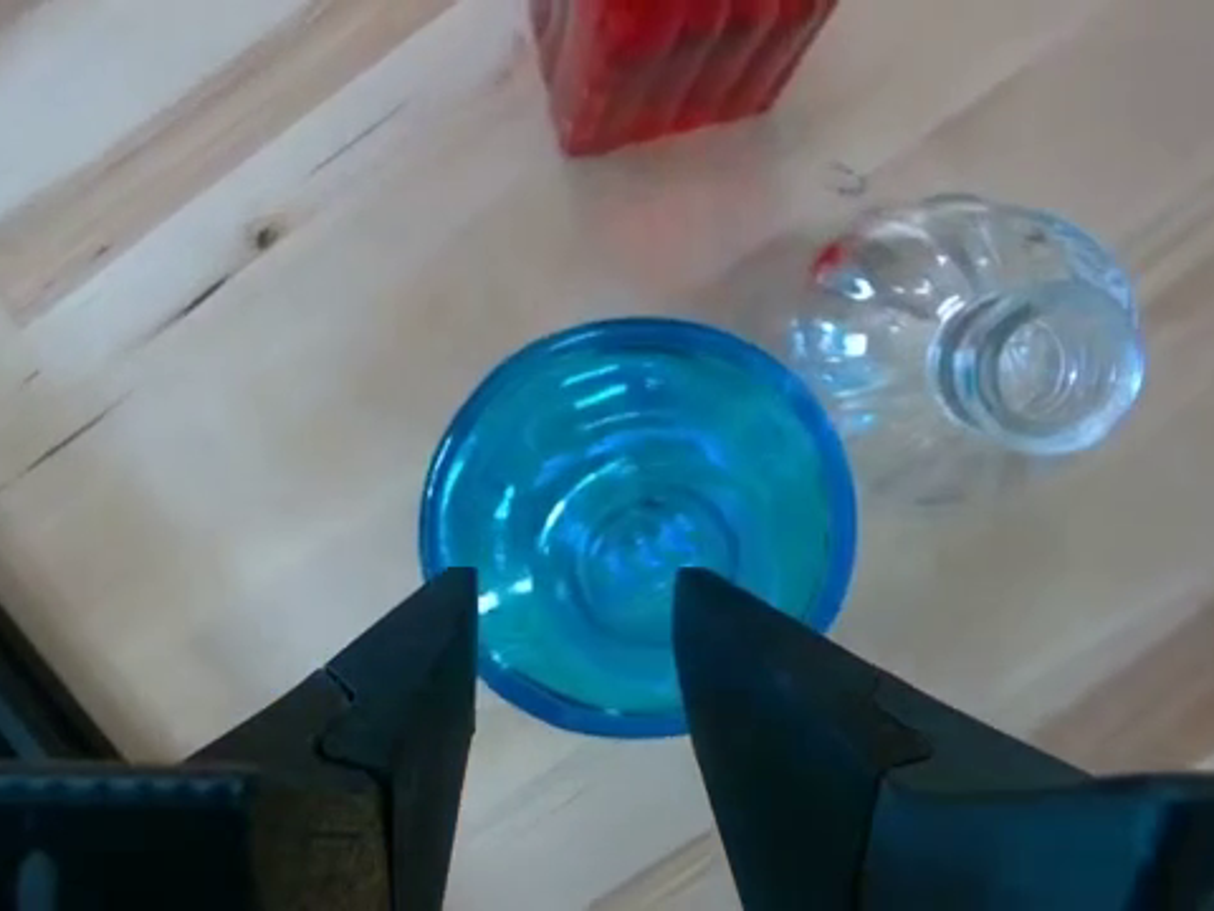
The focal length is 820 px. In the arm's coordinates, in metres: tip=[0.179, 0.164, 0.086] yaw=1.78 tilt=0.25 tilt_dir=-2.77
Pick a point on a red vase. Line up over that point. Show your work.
Red vase: at (674, 64)
Where the gripper would land: (584, 575)
Offset right in the picture ≈ 0.018 m
Offset up in the picture ≈ 0.087 m
Picture right, in the arm's axes = (cos(yaw), sin(yaw)) = (cos(1.78), sin(1.78)) = (-0.208, 0.978)
Picture up, in the arm's axes = (-sin(yaw), cos(yaw)) = (-0.978, -0.208)
Move = offset right × picture right + offset up × picture up = 0.018 × (-0.208, 0.978) + 0.087 × (-0.978, -0.208) = (-0.089, 0.000) m
New position = tip + move = (0.179, 0.164) + (-0.089, 0.000) = (0.090, 0.164) m
Distance to move = √((-0.089)² + 0.000²) = 0.089 m
Lined up before moving (within 0.02 m)? 0.089 ≥ 0.02, so no
